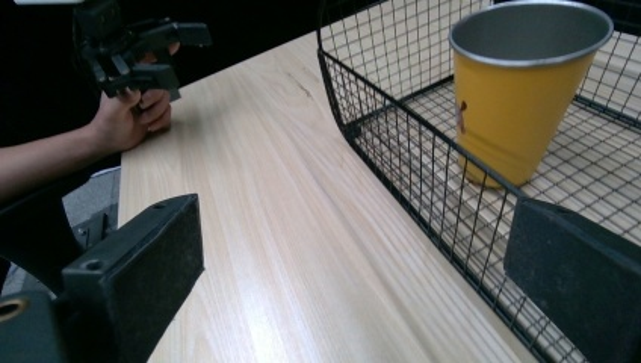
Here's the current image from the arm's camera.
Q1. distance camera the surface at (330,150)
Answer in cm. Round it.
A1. 35 centimetres

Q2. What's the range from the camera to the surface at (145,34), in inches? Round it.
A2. 15 inches

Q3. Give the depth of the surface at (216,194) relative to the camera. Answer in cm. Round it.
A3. 35 centimetres

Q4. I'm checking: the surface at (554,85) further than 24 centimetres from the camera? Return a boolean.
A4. False

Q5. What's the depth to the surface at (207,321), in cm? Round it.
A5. 25 centimetres

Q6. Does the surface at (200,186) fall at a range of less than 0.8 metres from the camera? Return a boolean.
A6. True

